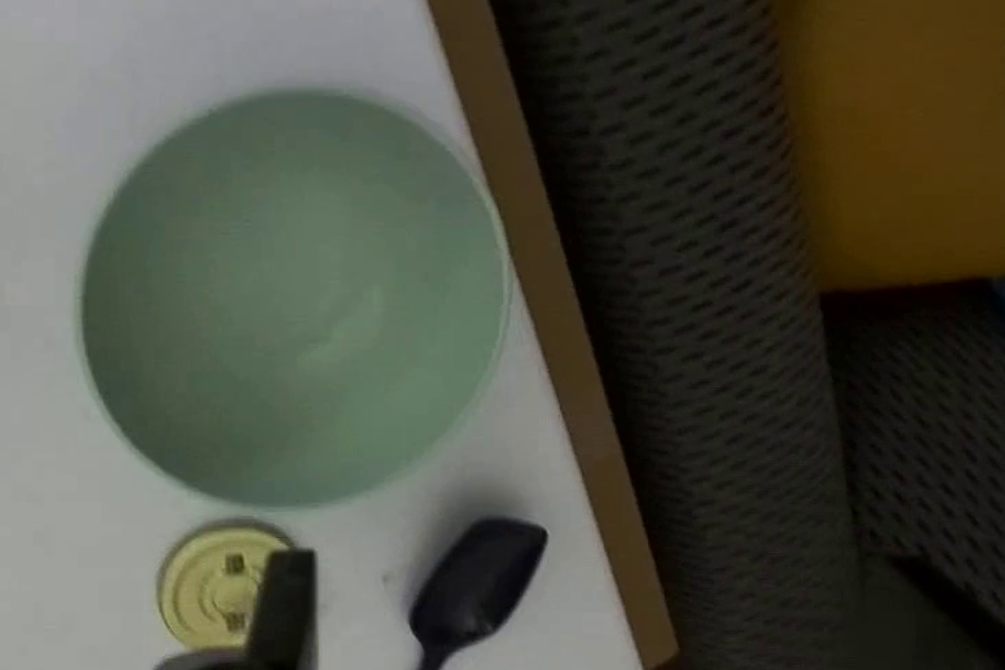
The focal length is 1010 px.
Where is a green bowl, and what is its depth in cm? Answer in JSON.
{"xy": [298, 306], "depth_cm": 39.9}
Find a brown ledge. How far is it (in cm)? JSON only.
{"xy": [589, 427], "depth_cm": 53.4}
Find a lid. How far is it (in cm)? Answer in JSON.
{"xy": [203, 591], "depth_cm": 44.5}
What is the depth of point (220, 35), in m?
0.363
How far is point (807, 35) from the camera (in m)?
0.569
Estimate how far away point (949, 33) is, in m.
0.563
